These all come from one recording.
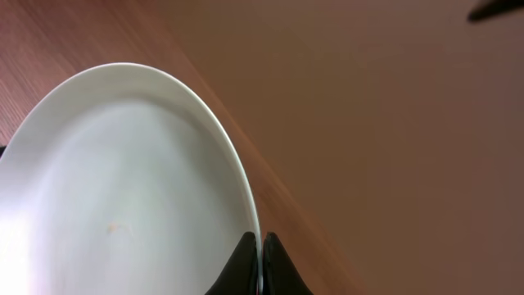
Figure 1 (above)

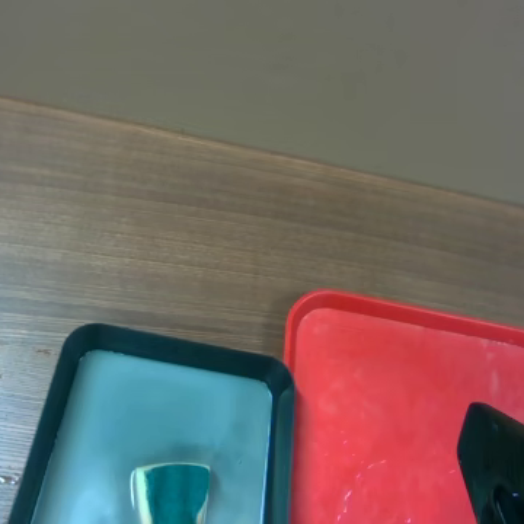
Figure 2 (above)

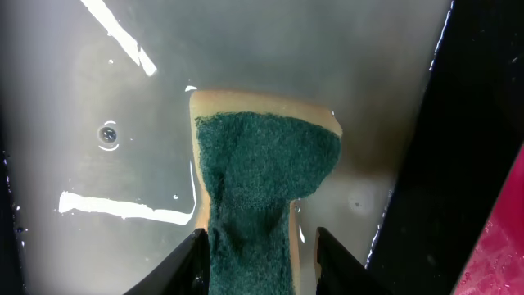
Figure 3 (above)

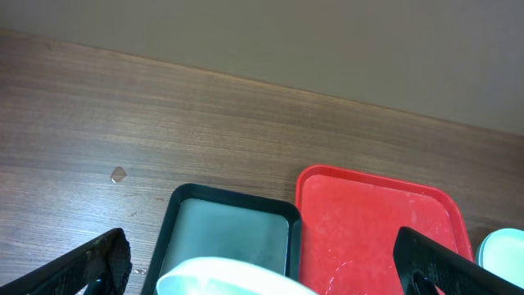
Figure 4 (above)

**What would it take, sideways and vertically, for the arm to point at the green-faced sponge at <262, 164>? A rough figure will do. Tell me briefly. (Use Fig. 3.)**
Shift 0 cm right and 3 cm up.

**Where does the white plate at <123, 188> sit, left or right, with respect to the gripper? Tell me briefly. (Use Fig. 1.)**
Left, I think.

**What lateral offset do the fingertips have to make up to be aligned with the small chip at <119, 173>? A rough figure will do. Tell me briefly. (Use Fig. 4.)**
I'd say 22 cm left.

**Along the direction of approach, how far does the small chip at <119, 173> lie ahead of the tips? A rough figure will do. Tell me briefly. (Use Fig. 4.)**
The small chip at <119, 173> is 28 cm ahead.

